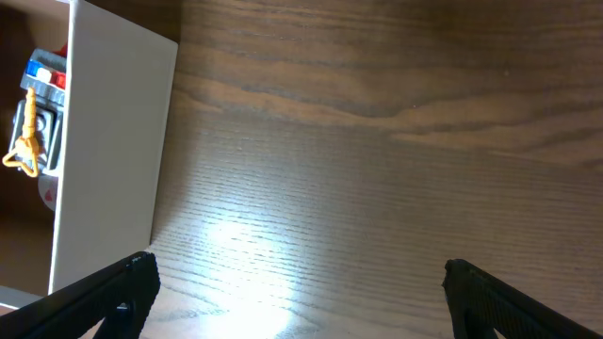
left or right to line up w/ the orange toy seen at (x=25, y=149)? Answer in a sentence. Relative to the end effector, the orange toy seen at (x=25, y=149) falls on the left.
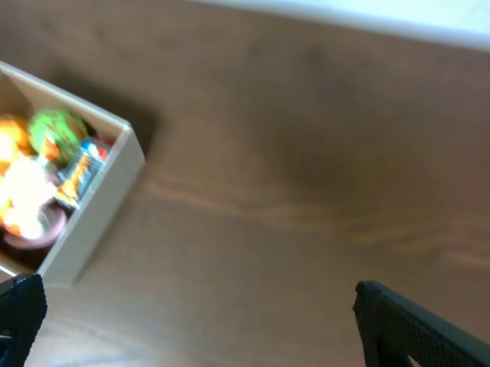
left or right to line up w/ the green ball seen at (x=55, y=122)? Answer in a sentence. Relative to the end effector, the green ball seen at (x=55, y=122) falls on the left.
